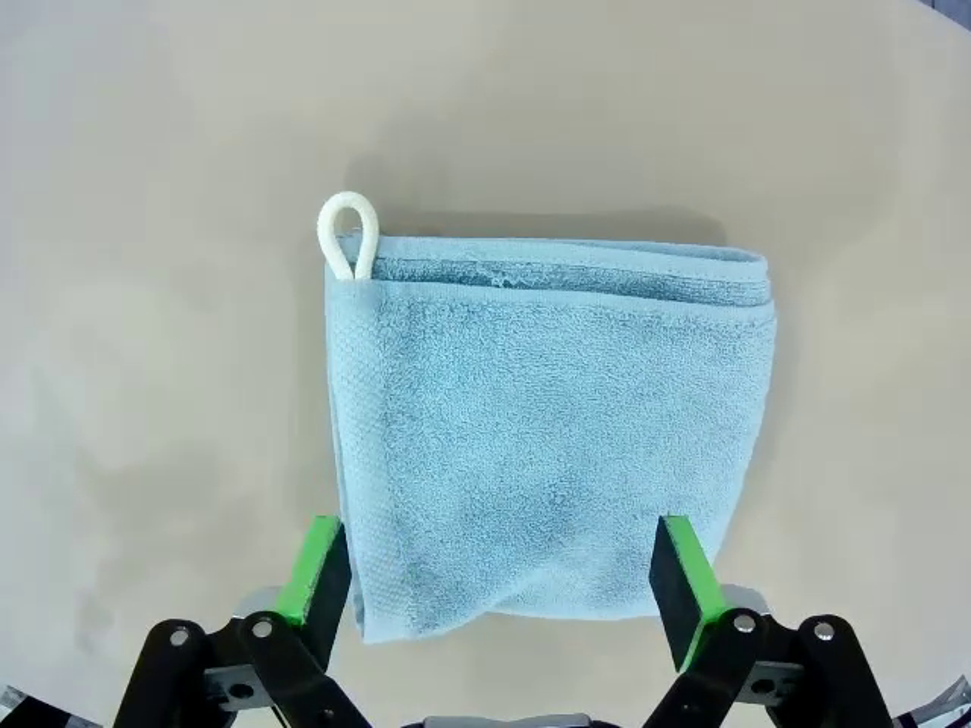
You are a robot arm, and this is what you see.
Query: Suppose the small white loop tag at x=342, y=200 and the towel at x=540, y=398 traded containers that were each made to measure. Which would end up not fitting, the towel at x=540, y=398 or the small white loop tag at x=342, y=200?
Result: the towel
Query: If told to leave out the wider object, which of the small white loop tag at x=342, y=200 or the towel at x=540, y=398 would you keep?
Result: the small white loop tag
